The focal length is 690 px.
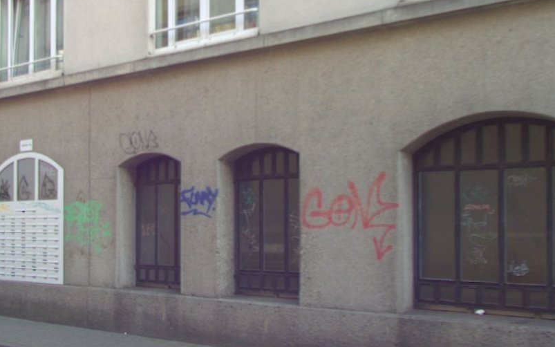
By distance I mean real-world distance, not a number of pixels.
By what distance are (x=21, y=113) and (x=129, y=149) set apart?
244cm

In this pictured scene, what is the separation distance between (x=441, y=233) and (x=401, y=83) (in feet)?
6.54

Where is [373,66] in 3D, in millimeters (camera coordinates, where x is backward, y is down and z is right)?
(-7498, -1075, 965)

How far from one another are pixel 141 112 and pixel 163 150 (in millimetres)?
670

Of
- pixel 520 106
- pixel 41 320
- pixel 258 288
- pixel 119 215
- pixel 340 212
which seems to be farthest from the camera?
pixel 41 320

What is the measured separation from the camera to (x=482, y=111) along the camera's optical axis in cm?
699

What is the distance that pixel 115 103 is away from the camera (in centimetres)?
935

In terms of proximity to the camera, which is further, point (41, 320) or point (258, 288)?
point (41, 320)

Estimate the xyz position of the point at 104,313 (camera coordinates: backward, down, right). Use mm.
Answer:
(-9205, 1876, -2375)

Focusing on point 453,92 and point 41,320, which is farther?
point 41,320

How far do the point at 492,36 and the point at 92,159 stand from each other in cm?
535

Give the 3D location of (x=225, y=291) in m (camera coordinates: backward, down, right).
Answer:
(-8.36, 1.40, -0.63)

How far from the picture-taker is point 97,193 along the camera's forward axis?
31.0 ft

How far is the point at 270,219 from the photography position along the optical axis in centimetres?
844

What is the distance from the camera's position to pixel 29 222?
10.1m

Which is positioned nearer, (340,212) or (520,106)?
(520,106)

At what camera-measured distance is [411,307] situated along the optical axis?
7.23 m

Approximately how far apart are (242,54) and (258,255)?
8.96 feet

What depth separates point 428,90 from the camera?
23.6 ft

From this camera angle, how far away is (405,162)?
286 inches

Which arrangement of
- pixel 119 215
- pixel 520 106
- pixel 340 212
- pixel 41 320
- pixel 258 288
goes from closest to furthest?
1. pixel 520 106
2. pixel 340 212
3. pixel 258 288
4. pixel 119 215
5. pixel 41 320

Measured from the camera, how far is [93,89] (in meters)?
9.61

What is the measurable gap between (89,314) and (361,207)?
425 cm
